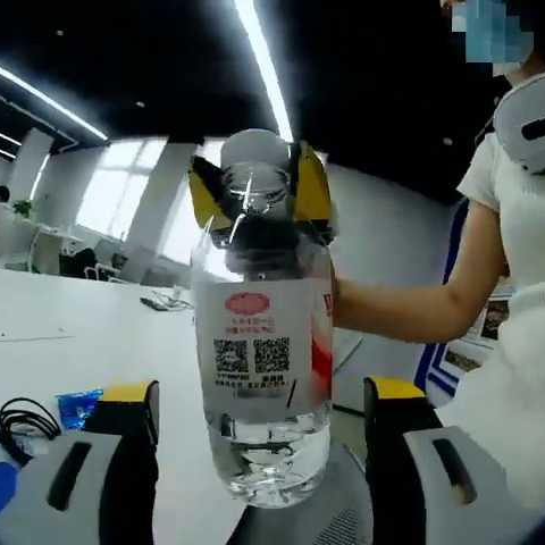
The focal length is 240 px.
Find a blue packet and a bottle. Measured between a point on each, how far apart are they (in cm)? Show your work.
Blue packet: pixel (75, 405), depth ≈ 26.9 cm
Bottle: pixel (261, 267), depth ≈ 7.6 cm
Gap in the image plane ≈ 35.9 cm
Depth gap = 26.9 - 7.6 = 19.3 cm
Distance = √(gap in the image plane² + depth gap²) = √(35.9² + 19.3²) = 40.8 cm
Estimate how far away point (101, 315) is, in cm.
75.0
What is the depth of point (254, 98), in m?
2.206
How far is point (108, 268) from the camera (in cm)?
224.1
